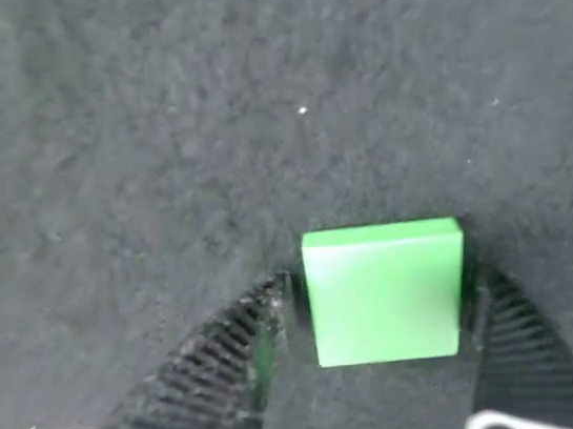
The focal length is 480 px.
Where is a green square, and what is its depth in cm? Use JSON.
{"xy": [384, 282], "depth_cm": 11.4}
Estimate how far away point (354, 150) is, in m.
0.107
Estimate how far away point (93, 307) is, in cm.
12.5
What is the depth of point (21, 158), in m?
0.109
